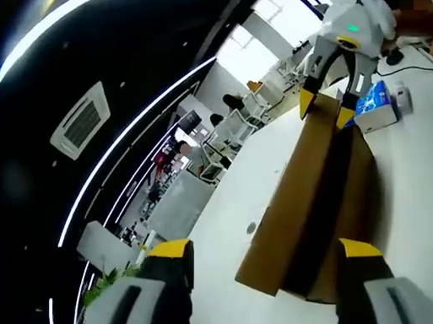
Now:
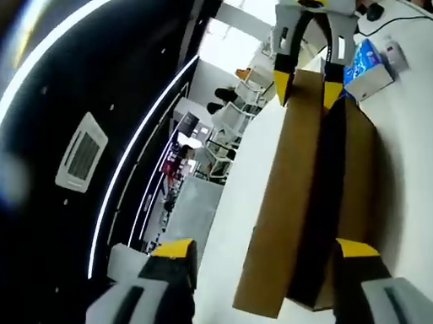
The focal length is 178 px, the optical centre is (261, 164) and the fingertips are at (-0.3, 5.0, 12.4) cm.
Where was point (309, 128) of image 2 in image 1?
[321, 142]
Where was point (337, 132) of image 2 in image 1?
[343, 152]
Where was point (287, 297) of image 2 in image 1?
[281, 288]
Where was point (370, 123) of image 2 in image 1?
[370, 152]
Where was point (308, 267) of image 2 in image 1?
[304, 262]
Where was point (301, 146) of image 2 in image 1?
[311, 156]
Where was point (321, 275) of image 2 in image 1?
[316, 269]
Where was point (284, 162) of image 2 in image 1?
[296, 166]
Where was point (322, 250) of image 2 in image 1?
[320, 247]
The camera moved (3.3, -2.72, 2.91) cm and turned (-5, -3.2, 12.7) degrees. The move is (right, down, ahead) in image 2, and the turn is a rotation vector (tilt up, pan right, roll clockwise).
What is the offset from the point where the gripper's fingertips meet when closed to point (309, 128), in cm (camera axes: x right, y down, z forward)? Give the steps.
In image 1: (321, 142)
Lens distortion: too large to triangulate
Depth ≈ 19.1 cm
Right of the camera ≈ 5.4 cm
Down from the camera ≈ -4.0 cm
Offset = (right, down, depth) − fingertips = (5.4, -4.0, 19.1) − (-0.3, 5.0, 12.4) = (5.7, -9.0, 6.7) cm
Would closing now pinch that exact spot? no
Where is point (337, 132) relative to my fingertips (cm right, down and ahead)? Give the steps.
In image 1: (343, 152)
Lens distortion: small
With the camera's turn undone = (343, 152) rotated by (5, 3.2, -12.7) degrees = (350, 116)
Disparity in y = 116 − 132 = -16 px
Pixels from centre = 116 − 164 = -48 px
Depth = (focal length × move down − pixels from centre × move ahead) / disparity = (178 × (-2.72) − (-48) × 2.91) / (-16) = (-484.16 − (-139.68)) / (-16) = -344.48 / (-16) = 21.5 cm
Right of the camera ≈ 9.9 cm
Down from the camera ≈ -4.2 cm
Offset = (right, down, depth) − fingertips = (9.9, -4.2, 21.5) − (-0.3, 5.0, 12.4) = (10.2, -9.2, 9.1) cm
Would closing now pinch that exact spot? no
